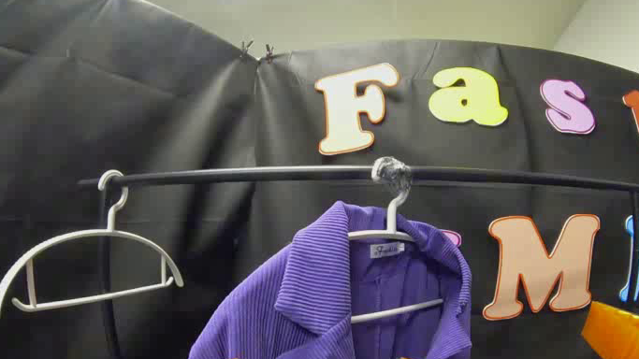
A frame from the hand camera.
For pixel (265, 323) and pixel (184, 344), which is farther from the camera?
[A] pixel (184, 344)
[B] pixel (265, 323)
A
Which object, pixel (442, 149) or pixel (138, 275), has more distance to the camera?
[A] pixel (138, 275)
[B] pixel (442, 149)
B
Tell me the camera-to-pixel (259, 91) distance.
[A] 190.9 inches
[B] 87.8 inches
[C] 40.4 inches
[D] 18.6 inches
C
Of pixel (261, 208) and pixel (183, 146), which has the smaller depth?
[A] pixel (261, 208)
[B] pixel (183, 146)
B
